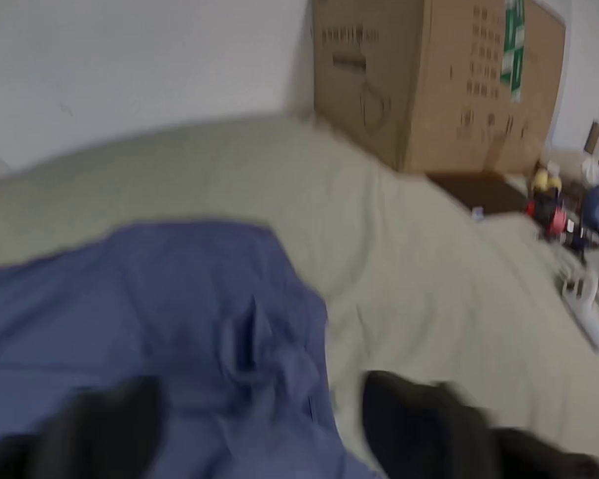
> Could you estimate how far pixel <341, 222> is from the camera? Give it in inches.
It's about 16.3 inches away.
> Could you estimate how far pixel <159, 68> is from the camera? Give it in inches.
It's about 30.0 inches away.
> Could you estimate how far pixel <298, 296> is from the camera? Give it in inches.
It's about 11.8 inches away.
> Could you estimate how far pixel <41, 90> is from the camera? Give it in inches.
It's about 24.4 inches away.
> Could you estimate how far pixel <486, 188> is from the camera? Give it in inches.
It's about 21.5 inches away.
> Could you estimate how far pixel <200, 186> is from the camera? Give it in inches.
It's about 19.5 inches away.
